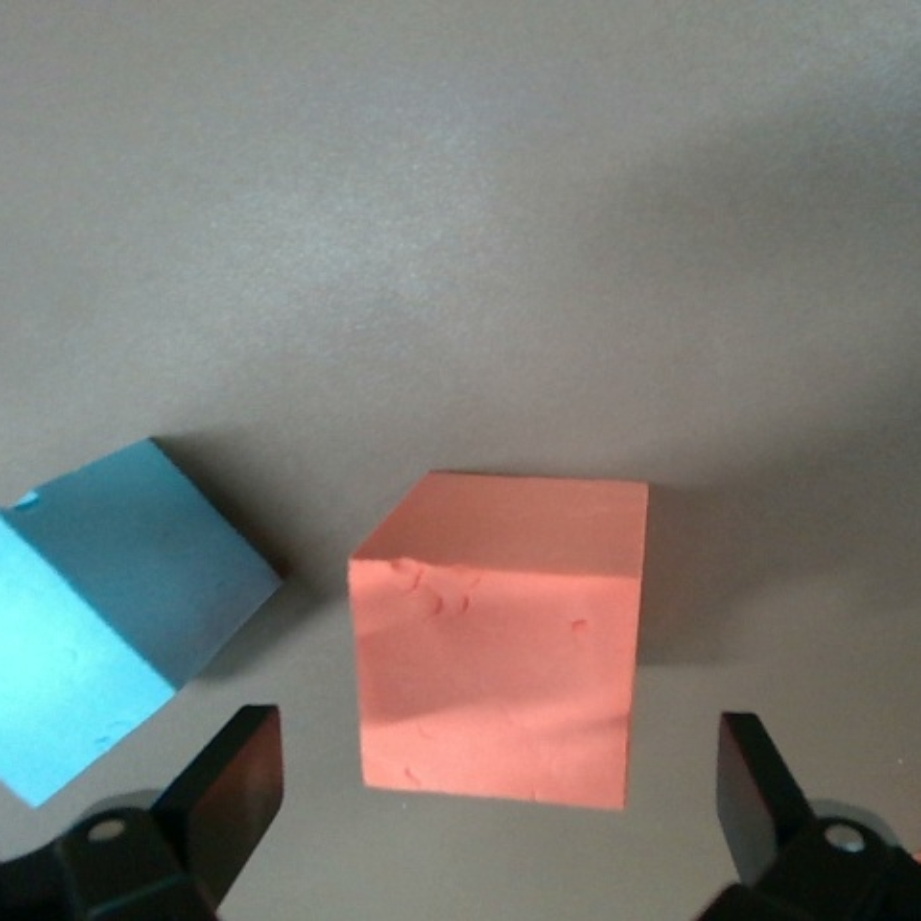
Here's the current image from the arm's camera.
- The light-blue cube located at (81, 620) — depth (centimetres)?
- 17.0 centimetres.
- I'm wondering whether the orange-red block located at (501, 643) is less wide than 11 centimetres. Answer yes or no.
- Yes.
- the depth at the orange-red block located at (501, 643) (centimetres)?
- 15.8 centimetres.
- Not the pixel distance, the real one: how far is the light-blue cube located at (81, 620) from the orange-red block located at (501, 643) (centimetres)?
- 9.9 centimetres.
